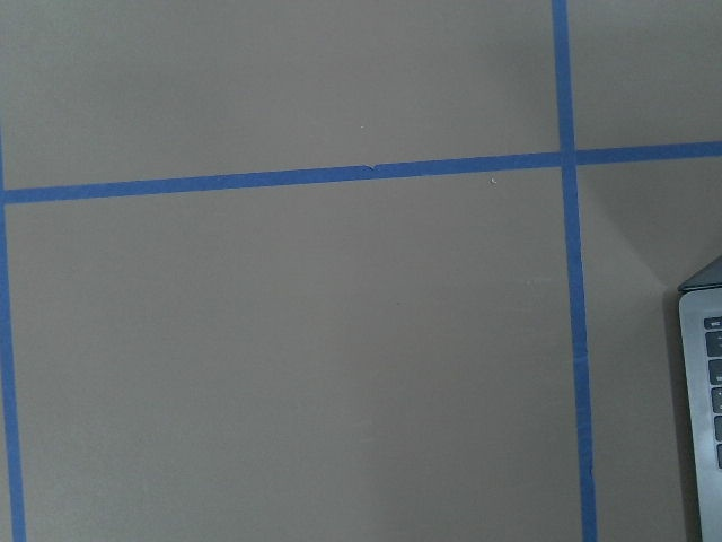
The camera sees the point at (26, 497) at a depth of 37.7 centimetres.
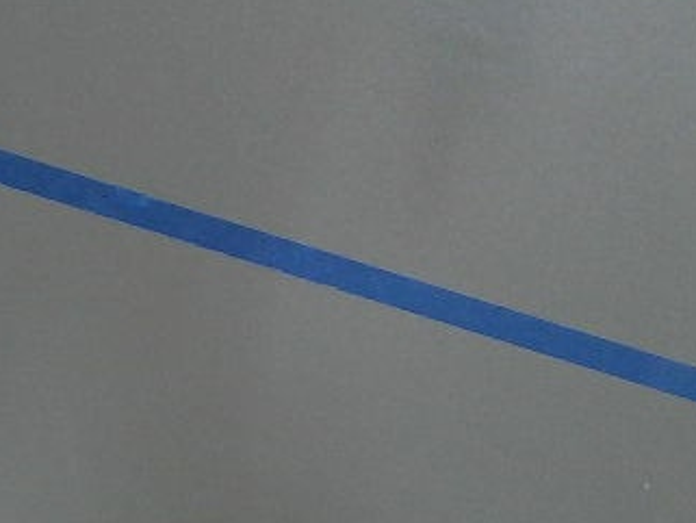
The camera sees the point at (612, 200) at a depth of 30.6 centimetres.
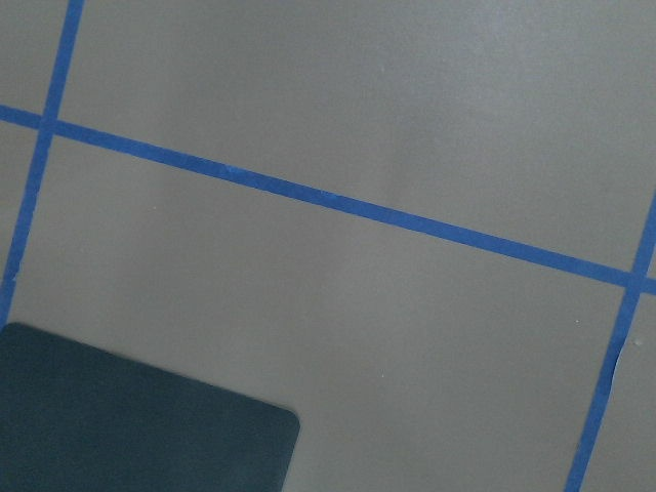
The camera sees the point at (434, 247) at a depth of 30.5 centimetres.
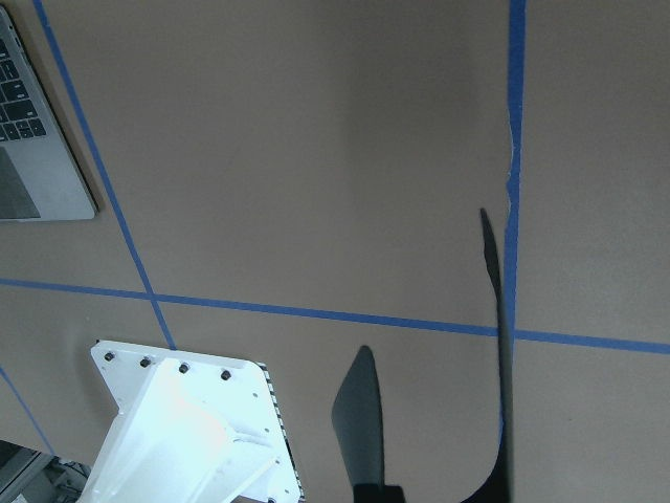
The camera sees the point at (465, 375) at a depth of 46.1 centimetres.
